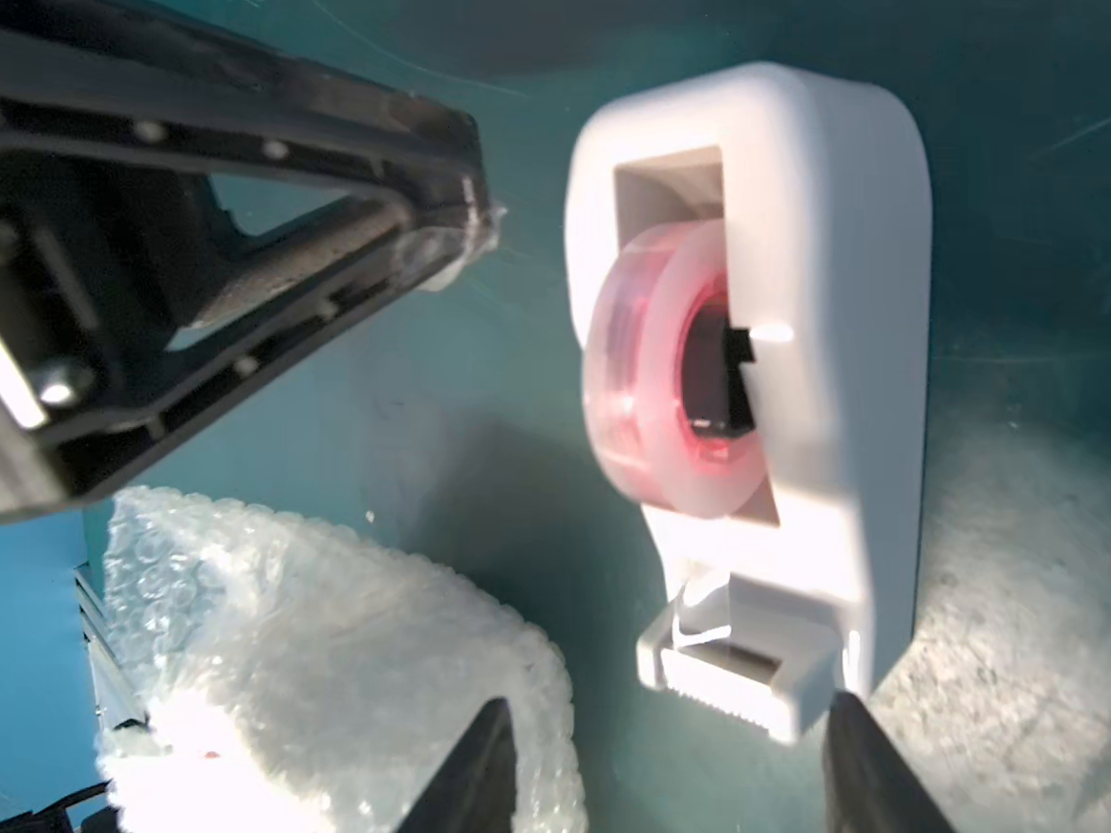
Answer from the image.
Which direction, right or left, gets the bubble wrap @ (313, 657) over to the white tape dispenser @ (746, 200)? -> right
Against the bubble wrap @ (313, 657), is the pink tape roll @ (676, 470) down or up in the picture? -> up
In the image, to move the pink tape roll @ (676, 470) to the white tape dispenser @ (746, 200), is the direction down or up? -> up
